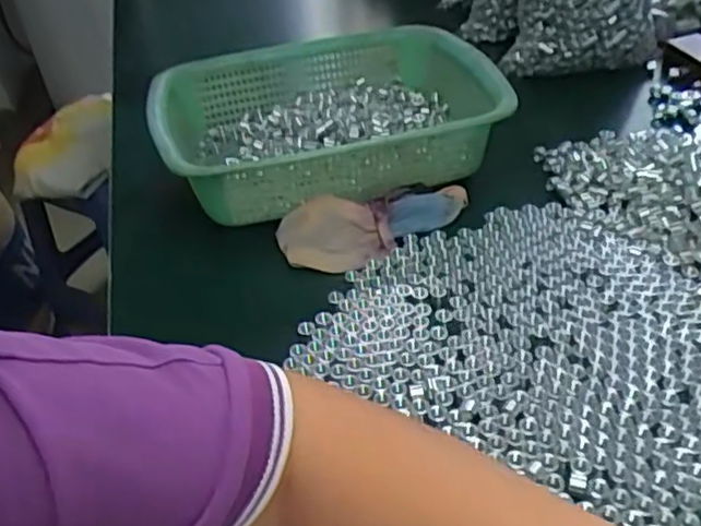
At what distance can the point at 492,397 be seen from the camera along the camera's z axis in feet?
1.465

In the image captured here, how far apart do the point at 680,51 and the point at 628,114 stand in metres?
0.126

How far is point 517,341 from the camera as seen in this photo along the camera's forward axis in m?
0.484

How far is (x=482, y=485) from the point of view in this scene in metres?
0.291

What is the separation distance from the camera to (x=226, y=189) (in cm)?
56.9

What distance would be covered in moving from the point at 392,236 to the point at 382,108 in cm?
17.9

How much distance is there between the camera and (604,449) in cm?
41.2

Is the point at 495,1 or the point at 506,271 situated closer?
the point at 506,271

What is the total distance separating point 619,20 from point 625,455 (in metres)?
0.486

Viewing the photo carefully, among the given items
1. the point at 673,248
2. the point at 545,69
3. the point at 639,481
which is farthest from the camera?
the point at 545,69

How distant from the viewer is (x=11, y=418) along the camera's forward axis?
23.1 cm

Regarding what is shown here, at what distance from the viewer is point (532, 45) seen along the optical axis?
2.489 ft

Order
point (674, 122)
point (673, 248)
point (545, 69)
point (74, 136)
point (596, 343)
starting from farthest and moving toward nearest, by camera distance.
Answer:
point (74, 136) > point (545, 69) > point (674, 122) > point (673, 248) > point (596, 343)

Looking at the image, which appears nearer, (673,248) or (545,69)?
(673,248)

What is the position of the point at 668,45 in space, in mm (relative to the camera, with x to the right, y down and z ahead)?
(350, -240, 775)

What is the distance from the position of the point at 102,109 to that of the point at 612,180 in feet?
3.754

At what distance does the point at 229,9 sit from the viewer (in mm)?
1380

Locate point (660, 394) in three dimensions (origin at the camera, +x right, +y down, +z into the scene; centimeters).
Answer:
(19.2, 8.1, 43.6)

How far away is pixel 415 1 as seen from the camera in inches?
46.31

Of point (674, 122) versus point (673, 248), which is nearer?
point (673, 248)

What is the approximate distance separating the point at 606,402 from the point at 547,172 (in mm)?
269

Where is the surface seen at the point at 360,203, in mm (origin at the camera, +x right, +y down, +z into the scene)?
(9, -49, 585)

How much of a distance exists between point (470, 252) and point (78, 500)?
1.239 ft
